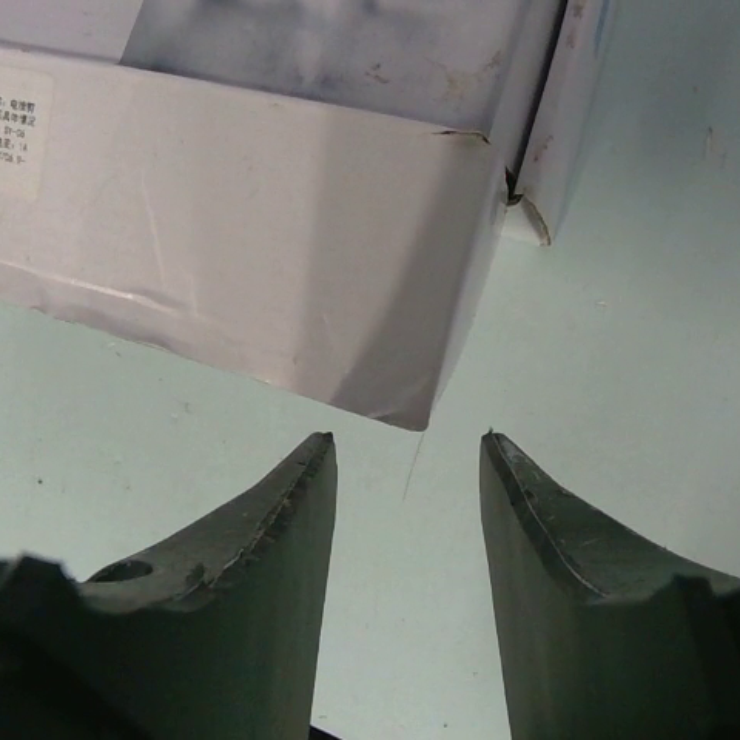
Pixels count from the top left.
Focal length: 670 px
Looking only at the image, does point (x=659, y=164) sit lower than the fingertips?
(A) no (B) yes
(A) no
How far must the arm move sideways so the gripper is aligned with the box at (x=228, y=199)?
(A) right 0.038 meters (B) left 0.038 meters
(B) left 0.038 meters
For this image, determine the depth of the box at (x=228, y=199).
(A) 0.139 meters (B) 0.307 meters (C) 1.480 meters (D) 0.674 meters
(A) 0.139 meters
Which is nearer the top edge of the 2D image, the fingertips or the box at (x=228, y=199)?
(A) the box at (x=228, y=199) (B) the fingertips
(A) the box at (x=228, y=199)
